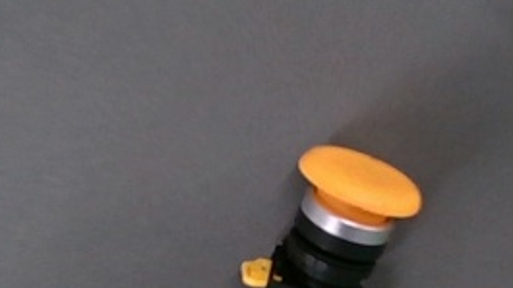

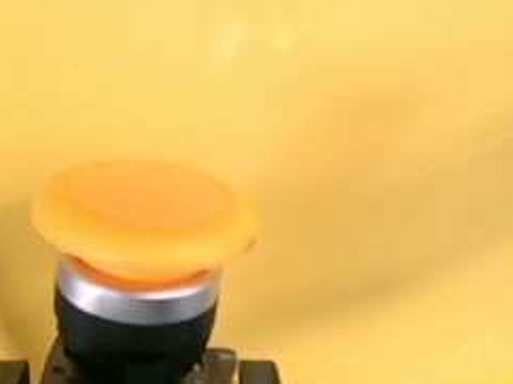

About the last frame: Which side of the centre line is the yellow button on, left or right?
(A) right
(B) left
(B) left
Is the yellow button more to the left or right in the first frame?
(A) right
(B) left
(A) right
